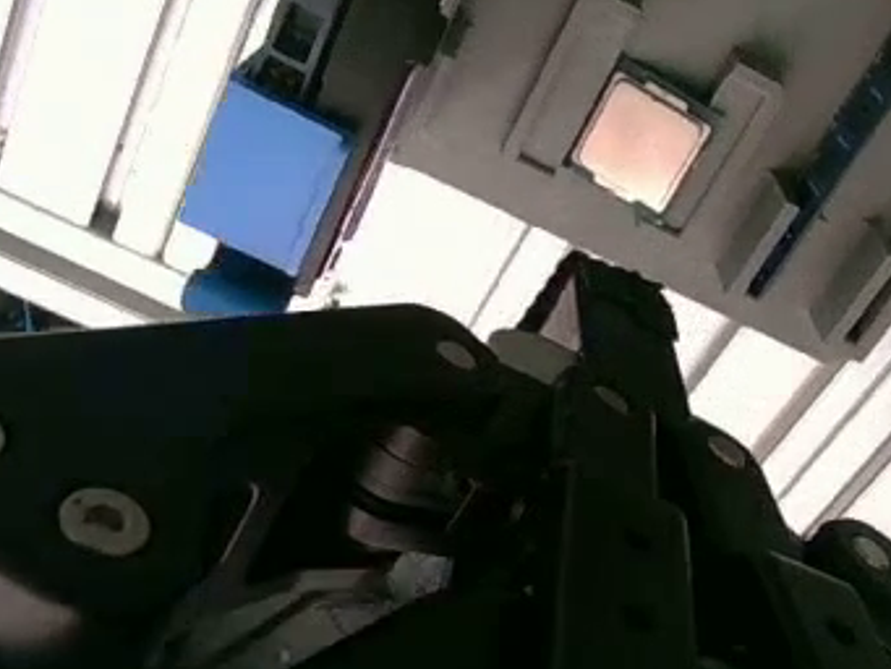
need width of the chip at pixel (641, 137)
3.1 cm, roughly.
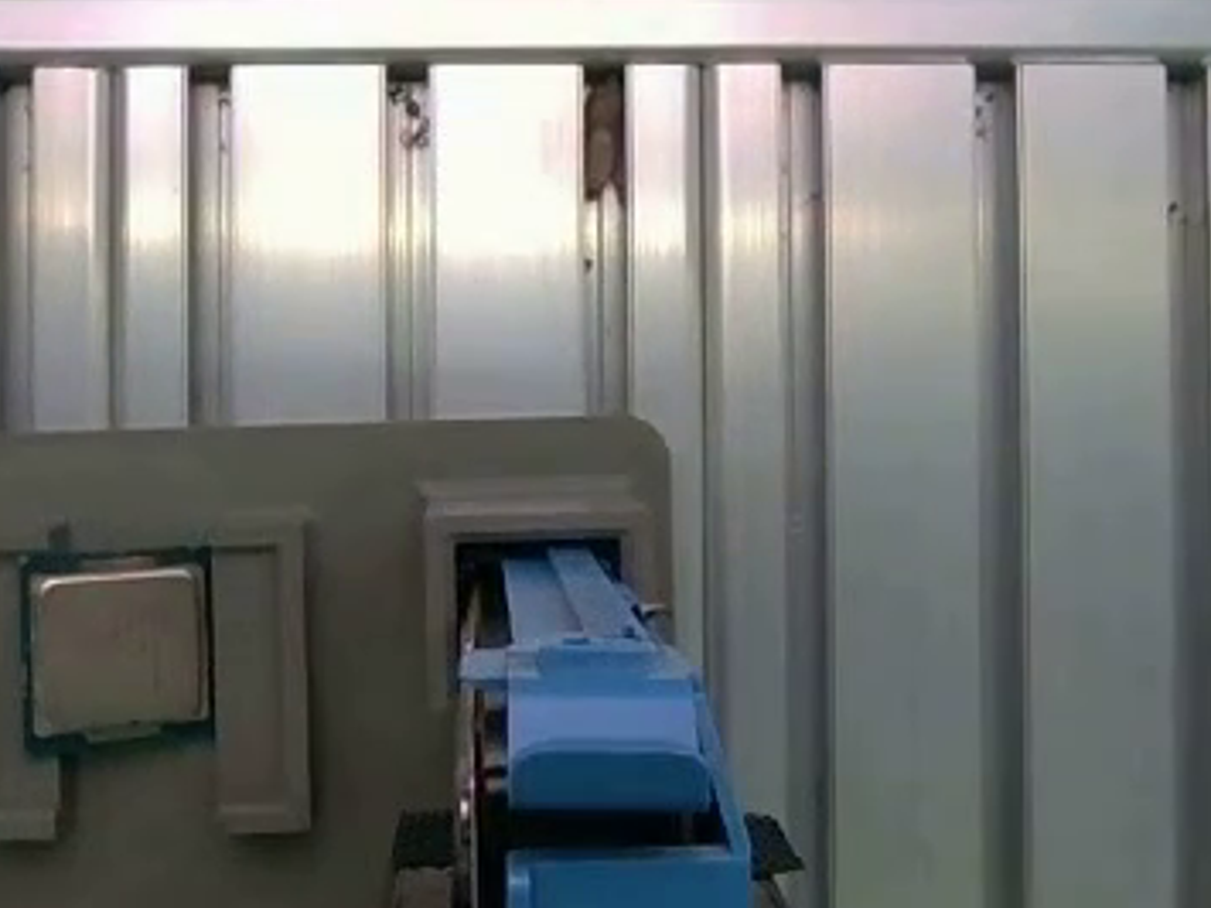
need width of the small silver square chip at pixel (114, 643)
3.2 cm, roughly.
